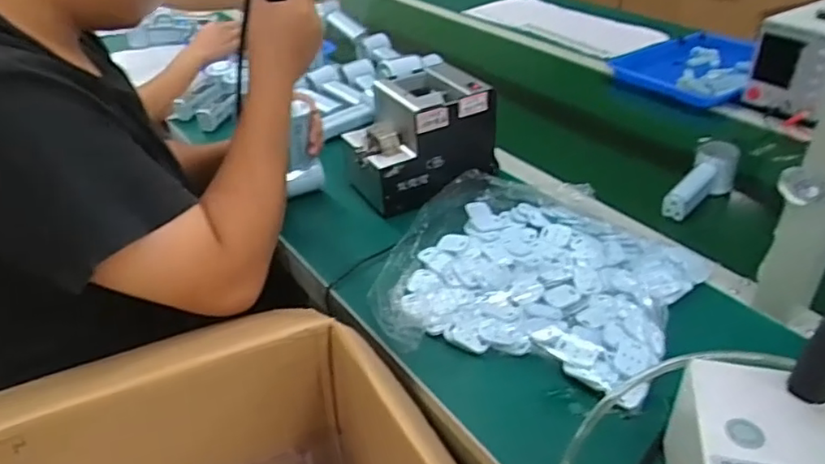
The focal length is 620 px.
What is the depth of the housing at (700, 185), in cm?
83.3
